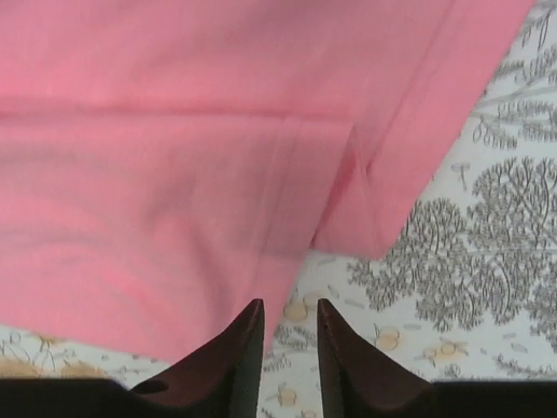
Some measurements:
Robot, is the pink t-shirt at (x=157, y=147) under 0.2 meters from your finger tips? yes
